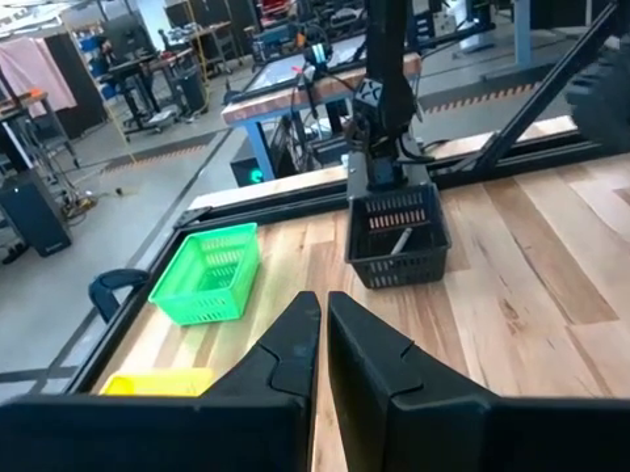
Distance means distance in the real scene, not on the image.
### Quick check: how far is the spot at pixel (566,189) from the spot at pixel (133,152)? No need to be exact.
5.2m

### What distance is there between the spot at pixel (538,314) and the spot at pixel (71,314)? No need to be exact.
2.5m

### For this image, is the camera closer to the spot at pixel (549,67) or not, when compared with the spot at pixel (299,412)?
no

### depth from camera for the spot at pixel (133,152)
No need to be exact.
5.0m

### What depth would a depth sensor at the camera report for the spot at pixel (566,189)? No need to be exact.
0.6m

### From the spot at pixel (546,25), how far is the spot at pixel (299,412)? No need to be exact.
4.7m

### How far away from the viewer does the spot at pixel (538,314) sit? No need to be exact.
0.4m

